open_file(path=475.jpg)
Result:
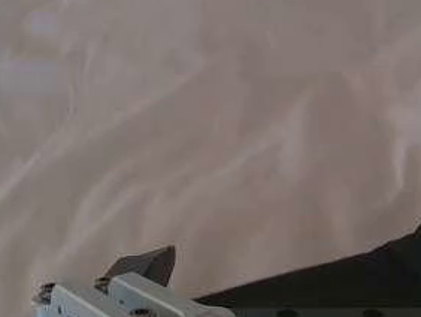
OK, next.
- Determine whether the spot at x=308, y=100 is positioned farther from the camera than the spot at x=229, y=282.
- yes
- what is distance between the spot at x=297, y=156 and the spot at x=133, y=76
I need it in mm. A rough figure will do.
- roughly 153 mm
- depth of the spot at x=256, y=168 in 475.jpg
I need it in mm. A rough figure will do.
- roughly 317 mm
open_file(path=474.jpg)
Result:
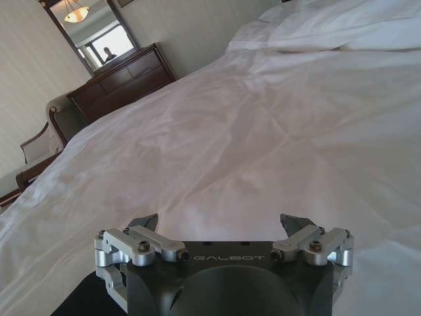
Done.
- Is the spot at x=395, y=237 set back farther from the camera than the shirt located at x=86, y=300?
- no
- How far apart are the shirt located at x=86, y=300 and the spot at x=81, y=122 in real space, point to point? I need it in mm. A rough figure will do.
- roughly 3317 mm
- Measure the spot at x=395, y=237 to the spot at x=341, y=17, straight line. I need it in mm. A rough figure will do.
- roughly 520 mm
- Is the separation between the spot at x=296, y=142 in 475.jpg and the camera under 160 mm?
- no
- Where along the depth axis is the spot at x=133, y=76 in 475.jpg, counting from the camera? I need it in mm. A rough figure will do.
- roughly 415 mm
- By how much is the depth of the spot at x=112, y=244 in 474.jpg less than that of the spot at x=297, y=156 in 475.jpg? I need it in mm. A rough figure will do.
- 173 mm
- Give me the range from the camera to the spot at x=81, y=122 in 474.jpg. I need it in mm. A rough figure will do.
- roughly 3166 mm
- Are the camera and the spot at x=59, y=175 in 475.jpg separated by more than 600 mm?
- no
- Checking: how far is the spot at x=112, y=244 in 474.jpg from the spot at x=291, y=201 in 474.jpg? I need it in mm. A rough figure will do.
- roughly 184 mm
